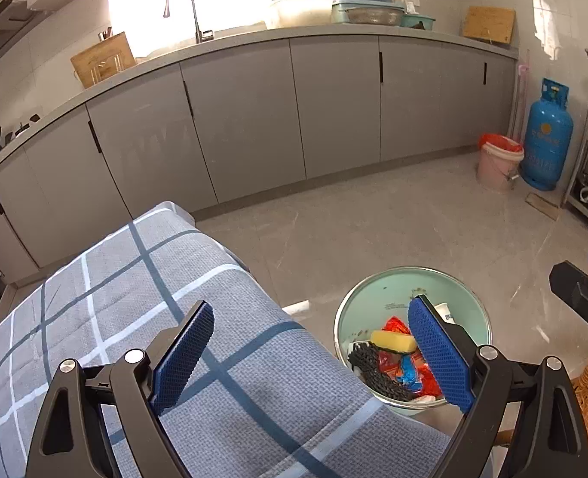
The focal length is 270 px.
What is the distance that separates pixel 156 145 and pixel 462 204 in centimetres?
138.6

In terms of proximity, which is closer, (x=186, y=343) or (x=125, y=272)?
(x=186, y=343)

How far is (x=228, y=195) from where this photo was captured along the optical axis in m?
1.172

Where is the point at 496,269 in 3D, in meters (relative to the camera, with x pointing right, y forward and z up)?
(0.756, 0.780, -0.124)

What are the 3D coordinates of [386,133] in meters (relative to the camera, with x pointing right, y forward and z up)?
(0.454, 1.181, 0.521)

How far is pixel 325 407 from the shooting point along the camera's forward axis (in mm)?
165

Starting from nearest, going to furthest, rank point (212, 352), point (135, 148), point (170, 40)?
point (212, 352) → point (135, 148) → point (170, 40)

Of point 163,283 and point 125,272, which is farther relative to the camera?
point 125,272

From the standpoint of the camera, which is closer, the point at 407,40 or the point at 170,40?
the point at 407,40

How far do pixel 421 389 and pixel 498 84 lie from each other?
6.076 feet

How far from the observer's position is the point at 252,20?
1.104m

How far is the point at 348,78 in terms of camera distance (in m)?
0.966

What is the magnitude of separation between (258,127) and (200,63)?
36.4 centimetres

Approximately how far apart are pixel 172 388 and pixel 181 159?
3.566ft

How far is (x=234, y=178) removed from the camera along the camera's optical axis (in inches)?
44.37

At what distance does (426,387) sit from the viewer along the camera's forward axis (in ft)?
1.032

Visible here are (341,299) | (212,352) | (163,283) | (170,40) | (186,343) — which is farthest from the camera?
(170,40)

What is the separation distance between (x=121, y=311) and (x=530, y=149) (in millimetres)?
1833

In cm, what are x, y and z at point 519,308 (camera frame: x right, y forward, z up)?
(76.5, 63.9, -25.0)

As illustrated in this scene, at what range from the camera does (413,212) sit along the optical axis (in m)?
1.087

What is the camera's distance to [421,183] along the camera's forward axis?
4.078 feet

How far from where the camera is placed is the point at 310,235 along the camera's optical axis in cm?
106.6

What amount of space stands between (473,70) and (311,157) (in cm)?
112.5
